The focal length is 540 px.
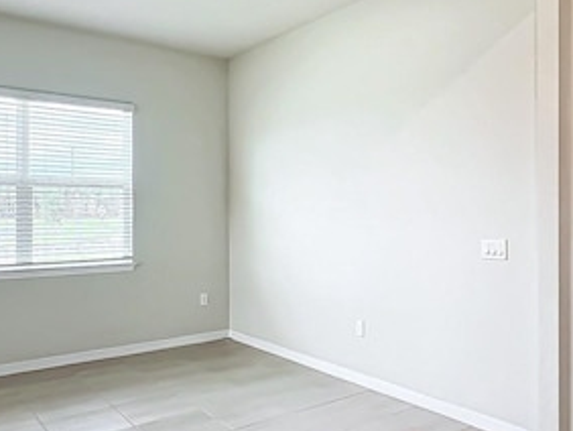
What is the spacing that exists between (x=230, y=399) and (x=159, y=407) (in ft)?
1.56

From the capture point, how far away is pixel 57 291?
482cm

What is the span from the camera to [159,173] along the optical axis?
17.5 ft

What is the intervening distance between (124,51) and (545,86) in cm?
379

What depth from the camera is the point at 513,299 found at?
3.03 metres

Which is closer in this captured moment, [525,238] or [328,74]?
[525,238]

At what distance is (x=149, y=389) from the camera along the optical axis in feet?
13.5

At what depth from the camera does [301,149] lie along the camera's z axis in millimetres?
4679

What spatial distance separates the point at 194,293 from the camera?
552 centimetres

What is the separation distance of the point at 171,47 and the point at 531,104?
3.57 m

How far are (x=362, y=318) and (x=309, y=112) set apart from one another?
69.3 inches

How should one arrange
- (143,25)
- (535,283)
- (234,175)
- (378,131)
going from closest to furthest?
(535,283)
(378,131)
(143,25)
(234,175)

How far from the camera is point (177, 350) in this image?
5.23 meters

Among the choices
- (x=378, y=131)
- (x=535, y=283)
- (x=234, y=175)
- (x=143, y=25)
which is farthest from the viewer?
(x=234, y=175)

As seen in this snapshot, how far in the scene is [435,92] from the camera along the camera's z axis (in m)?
3.48

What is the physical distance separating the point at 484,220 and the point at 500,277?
353 mm

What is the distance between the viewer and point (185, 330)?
5.45 m

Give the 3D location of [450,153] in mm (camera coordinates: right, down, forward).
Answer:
(1059, -396, 3394)

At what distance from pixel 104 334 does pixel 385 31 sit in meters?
3.55

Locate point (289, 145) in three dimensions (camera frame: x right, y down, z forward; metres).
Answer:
(0.05, -0.62, 4.82)

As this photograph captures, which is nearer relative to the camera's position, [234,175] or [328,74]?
[328,74]

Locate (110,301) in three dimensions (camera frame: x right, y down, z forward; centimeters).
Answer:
(-157, 79, 507)

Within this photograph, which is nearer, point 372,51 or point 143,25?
point 372,51
